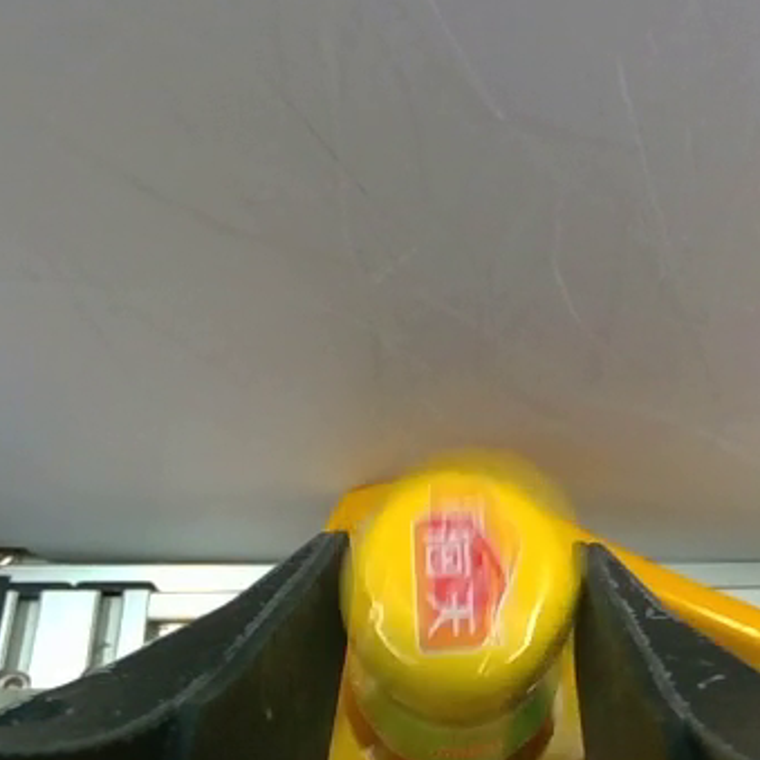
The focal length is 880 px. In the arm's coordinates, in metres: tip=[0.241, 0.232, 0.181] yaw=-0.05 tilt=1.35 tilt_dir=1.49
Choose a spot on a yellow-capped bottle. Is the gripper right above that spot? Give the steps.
Yellow-capped bottle: at (462, 572)
Spot straight below the gripper: (462, 558)
Offset right in the image ≈ -0.002 m
Offset up in the image ≈ -0.008 m
Image right, in the arm's axes = (cos(yaw), sin(yaw)) = (cos(-0.05), sin(-0.05)) = (0.999, -0.050)
Image up, in the arm's axes = (-sin(yaw), cos(yaw)) = (0.050, 0.999)
Move = offset right * image right + offset up * image up = -0.002 * (0.999, -0.050) + (-0.008) * (0.050, 0.999) = (-0.002, -0.008) m
Goal = tip + move = (0.241, 0.232) + (-0.002, -0.008) = (0.239, 0.224) m
Length of the move = sqrt((-0.002)^2 + (-0.008)^2) = 0.008 m
Lined up (within 0.02 m)? 0.008 < 0.02, so yes
